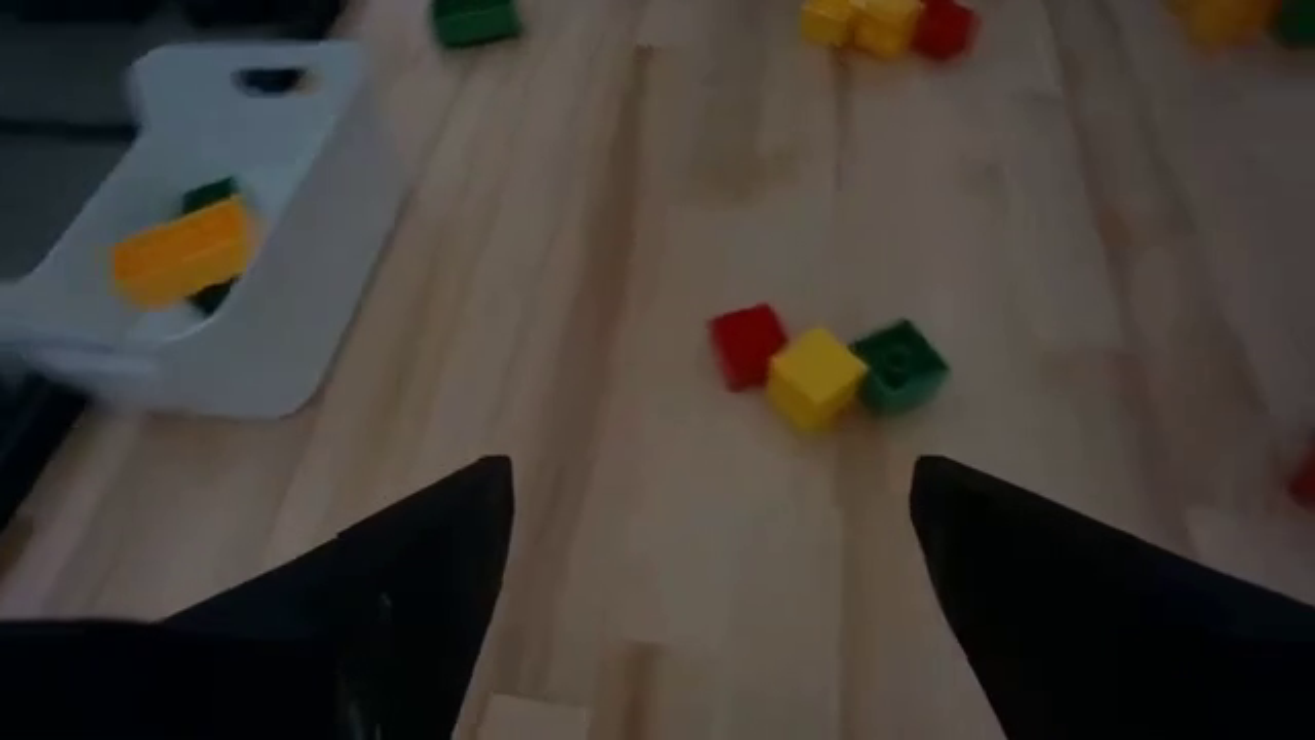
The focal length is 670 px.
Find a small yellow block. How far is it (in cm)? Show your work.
Position in the image: (814, 377)
Edges: (779, 412), (845, 346)
Size in pixels = √((845 − 779)² + (412 − 346)²) = 93 px
Real size ≈ 4.1 cm
Distance = focal length × real size ÷ size in pixels = 670 × 4.1 ÷ 93 = 29.5 cm
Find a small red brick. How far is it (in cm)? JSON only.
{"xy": [948, 48], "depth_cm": 43.0}
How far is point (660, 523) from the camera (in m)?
0.290
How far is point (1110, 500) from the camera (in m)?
0.279
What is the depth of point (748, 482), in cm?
29.6
